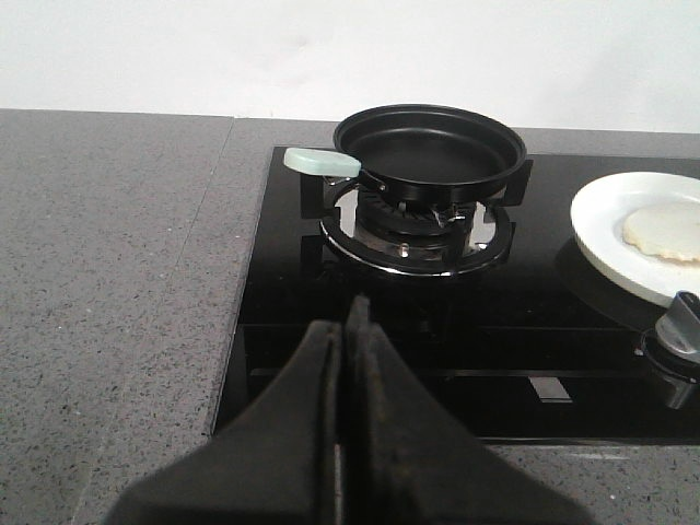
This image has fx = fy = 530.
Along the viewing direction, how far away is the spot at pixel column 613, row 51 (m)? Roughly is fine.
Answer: About 0.69 m
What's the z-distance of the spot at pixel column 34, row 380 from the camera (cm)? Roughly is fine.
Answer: About 34 cm
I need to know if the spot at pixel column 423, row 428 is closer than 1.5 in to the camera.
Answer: No
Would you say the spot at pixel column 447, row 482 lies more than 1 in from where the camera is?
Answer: Yes
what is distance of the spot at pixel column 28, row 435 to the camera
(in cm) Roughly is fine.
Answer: About 31 cm
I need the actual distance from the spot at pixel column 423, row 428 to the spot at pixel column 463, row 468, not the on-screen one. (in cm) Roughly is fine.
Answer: About 1 cm
